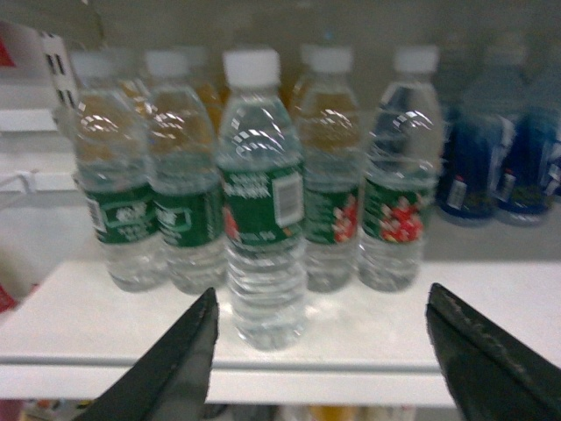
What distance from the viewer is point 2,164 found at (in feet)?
1.88

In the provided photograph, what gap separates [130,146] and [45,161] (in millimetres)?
384

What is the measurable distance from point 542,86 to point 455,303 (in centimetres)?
44.2

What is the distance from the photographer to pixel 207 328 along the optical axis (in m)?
0.09

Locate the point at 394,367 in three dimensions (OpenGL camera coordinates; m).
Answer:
(0.087, -0.120, -0.284)

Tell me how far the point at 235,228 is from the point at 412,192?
156 millimetres

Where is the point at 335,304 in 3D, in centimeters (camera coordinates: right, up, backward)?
(4.6, -8.4, -34.3)

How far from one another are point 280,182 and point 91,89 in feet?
0.60

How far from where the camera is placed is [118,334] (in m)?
0.31

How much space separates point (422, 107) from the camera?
0.921ft

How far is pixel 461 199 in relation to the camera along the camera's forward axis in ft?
1.48

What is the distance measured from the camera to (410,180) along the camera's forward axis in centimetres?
29.3

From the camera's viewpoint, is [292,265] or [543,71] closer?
[292,265]

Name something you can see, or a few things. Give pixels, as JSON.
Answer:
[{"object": "water", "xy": [261, 203]}]

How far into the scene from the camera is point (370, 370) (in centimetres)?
28.5

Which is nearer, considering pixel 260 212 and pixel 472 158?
pixel 260 212

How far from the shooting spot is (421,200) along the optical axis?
0.30 meters

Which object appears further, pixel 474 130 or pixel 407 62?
pixel 474 130
